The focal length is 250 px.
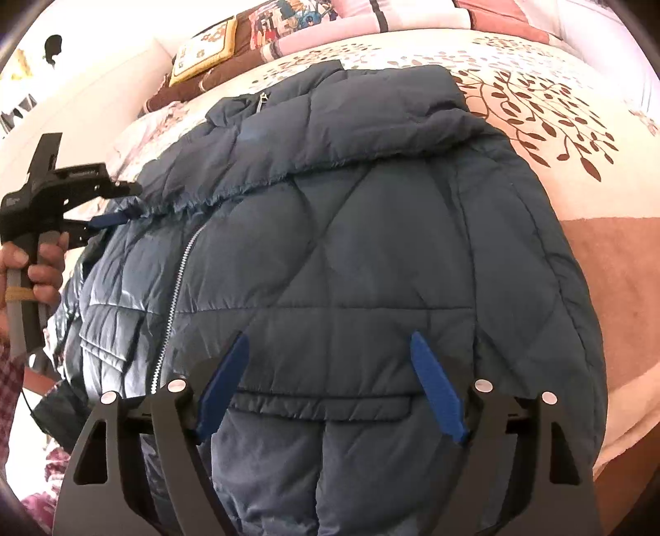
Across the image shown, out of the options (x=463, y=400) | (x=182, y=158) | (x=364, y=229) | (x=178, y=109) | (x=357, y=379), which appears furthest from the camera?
(x=178, y=109)

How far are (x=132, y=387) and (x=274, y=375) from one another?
134 millimetres

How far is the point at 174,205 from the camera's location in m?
0.236

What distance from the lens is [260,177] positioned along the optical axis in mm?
214

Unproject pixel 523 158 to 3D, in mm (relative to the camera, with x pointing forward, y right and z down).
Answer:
(149, 159, -94)

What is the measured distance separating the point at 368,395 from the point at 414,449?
0.123 feet

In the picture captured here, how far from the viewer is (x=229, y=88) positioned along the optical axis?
2.022ft

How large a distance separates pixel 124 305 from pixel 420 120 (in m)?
0.310

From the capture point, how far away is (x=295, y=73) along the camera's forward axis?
47.1 centimetres

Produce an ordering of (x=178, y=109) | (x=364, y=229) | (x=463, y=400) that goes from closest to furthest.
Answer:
(x=463, y=400)
(x=364, y=229)
(x=178, y=109)

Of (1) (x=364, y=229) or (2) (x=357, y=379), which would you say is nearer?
(2) (x=357, y=379)

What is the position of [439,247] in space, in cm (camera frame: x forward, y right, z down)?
(14.3, 6.6, -1.5)

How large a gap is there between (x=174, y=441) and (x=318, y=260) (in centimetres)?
12.9

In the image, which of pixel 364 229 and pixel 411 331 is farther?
pixel 364 229

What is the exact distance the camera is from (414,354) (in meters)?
0.110

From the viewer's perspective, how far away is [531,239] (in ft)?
0.406

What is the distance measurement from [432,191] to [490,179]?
0.160 feet

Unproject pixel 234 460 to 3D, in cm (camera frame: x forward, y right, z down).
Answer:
(10.9, -5.3, 10.6)

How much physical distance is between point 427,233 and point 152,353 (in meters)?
0.218

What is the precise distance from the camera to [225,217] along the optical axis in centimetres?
21.5

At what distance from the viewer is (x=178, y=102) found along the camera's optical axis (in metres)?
0.783

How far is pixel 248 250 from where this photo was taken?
182 millimetres

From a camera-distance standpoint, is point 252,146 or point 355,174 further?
point 252,146
